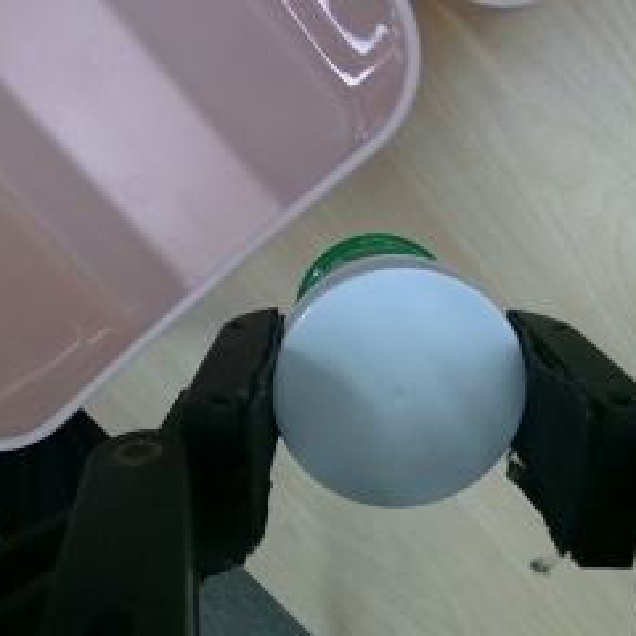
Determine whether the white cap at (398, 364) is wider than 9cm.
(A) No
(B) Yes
A
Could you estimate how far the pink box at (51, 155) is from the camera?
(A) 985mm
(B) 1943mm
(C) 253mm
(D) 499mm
C
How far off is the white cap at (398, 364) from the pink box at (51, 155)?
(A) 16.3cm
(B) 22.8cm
B
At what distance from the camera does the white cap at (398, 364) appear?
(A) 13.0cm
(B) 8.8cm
B
